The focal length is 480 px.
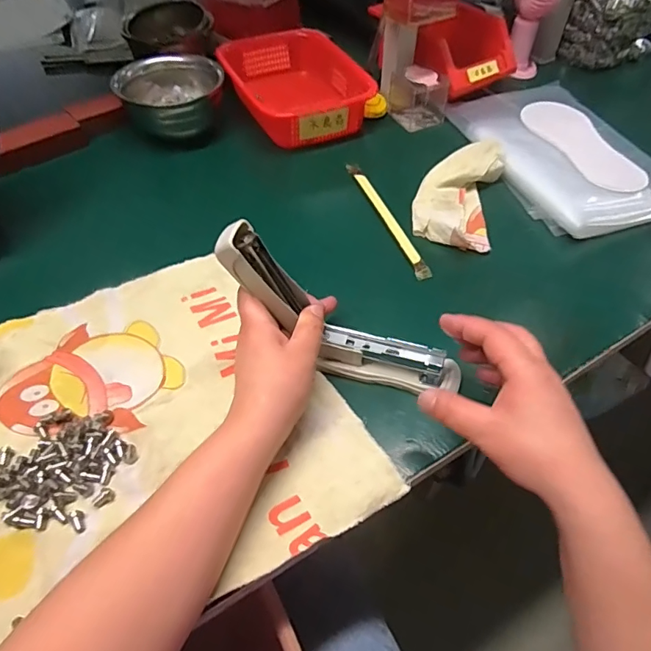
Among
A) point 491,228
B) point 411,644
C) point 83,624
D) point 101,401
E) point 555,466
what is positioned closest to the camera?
point 83,624

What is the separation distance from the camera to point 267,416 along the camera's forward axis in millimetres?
314

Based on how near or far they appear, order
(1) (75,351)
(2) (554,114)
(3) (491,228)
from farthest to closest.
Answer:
(2) (554,114) → (3) (491,228) → (1) (75,351)

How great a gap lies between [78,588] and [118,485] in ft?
0.34

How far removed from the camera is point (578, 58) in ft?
2.57

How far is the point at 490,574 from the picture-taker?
32.46 inches

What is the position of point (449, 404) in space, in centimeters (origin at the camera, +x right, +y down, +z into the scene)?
(8.2, 5.3, 30.7)

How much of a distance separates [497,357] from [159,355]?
27.4 cm

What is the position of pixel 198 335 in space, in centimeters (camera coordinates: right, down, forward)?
(-11.2, 1.1, 43.2)

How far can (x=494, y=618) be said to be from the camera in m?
0.80

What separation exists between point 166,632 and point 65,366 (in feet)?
0.81

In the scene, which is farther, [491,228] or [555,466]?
[491,228]

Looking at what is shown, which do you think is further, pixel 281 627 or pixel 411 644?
pixel 411 644

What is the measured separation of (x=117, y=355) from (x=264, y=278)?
0.16 metres

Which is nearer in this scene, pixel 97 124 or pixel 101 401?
pixel 101 401

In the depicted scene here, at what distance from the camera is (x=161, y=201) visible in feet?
2.25

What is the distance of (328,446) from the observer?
0.35 m

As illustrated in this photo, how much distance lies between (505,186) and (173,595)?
1.754 ft

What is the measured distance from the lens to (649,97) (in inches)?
33.69

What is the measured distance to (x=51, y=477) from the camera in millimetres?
342

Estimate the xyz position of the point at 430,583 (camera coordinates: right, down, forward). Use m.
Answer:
(0.201, 0.490, 0.863)

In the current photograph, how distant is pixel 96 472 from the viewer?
344 mm

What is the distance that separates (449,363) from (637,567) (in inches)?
7.48
